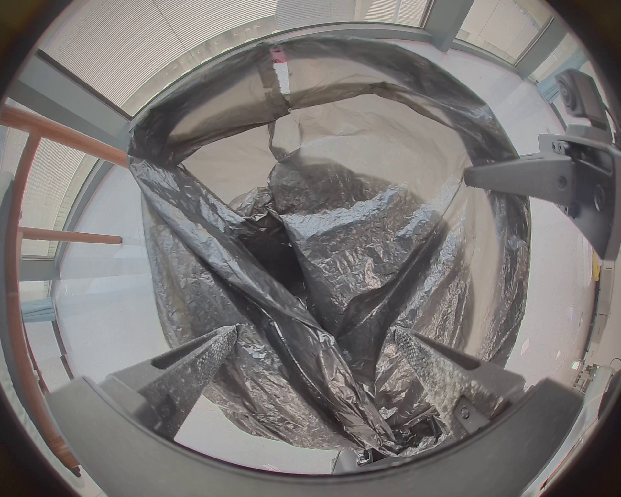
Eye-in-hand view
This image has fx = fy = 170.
Looking through the camera, pixel (240, 280) is about 8.8 cm away.
